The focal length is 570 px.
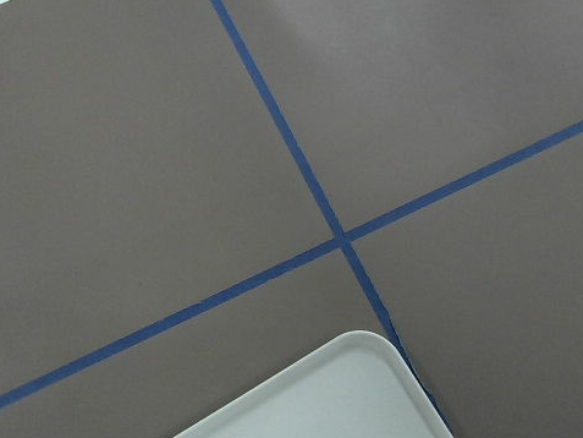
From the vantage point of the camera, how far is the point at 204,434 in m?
0.44

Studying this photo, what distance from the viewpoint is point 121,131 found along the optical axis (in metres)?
0.55

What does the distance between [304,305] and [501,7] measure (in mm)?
357

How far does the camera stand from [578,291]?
0.45 metres

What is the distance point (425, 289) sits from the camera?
0.47 metres

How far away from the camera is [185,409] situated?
450 millimetres

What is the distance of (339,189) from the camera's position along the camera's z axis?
506 mm

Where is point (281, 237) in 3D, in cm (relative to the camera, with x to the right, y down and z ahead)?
(-0.8, 1.6, 49.4)

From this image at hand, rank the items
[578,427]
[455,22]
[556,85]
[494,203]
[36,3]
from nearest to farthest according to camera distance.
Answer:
[578,427] < [494,203] < [556,85] < [455,22] < [36,3]

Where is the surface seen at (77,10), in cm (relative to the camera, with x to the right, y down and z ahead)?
(-22.3, -21.8, 60.5)

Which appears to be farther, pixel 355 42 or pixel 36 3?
pixel 36 3

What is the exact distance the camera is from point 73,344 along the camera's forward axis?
1.564 ft

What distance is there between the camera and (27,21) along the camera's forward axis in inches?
23.84

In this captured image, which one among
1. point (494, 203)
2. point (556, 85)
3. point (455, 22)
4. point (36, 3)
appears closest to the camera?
point (494, 203)

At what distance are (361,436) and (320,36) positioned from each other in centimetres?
37.4

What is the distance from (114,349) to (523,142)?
398mm

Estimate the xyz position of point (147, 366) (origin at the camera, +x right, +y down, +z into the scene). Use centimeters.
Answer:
(-11.6, 11.9, 46.5)

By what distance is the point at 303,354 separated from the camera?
1.498ft

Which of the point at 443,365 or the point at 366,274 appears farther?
the point at 366,274

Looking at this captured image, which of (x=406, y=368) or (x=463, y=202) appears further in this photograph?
(x=463, y=202)

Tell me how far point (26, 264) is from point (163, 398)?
0.17m

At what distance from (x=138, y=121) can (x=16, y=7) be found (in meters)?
0.20

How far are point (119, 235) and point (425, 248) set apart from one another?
268 millimetres
